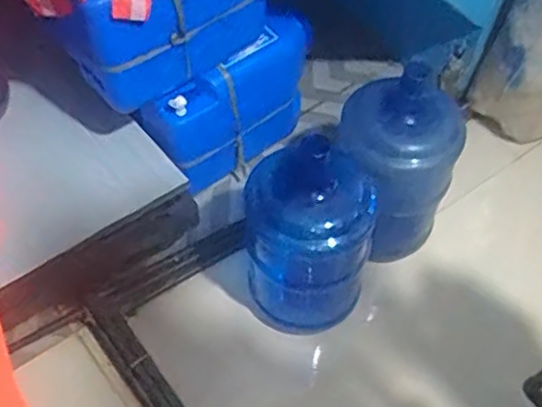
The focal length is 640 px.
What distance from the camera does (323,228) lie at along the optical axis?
3.943 ft

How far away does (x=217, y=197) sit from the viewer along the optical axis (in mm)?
1631

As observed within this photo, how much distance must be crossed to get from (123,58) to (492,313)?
905 mm

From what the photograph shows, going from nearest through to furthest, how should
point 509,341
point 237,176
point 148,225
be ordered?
point 509,341, point 148,225, point 237,176

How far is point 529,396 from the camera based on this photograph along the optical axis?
1245mm

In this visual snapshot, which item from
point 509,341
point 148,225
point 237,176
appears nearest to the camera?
point 509,341

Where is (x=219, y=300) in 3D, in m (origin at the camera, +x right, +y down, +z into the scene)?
(-0.123, 0.232, 1.522)

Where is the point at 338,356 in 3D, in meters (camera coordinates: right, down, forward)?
(0.154, 0.349, 1.434)

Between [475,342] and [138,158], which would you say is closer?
[475,342]

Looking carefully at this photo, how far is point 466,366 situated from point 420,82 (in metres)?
0.605

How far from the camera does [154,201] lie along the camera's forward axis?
1492 mm

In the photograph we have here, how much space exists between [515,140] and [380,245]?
0.510 meters

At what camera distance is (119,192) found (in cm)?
149.5

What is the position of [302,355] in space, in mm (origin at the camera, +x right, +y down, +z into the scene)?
(72, 348, 1443)

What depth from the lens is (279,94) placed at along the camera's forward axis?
1.603 metres

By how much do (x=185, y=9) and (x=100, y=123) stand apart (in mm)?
364

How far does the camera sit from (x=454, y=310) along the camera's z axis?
137.7 centimetres

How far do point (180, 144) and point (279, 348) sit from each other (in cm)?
51.3

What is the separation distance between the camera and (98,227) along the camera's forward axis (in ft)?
4.856

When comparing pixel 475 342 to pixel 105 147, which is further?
pixel 105 147

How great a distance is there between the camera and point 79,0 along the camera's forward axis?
1161 millimetres

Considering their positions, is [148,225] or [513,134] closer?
[148,225]

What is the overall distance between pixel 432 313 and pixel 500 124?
0.602 metres
